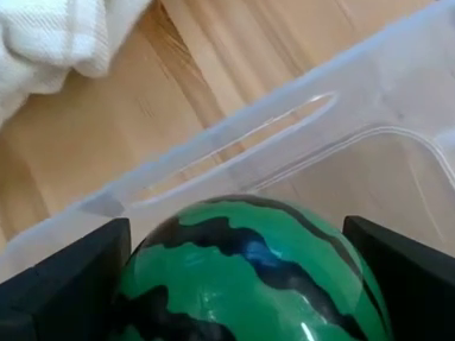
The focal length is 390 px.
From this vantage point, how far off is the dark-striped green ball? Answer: roughly 6.6 cm
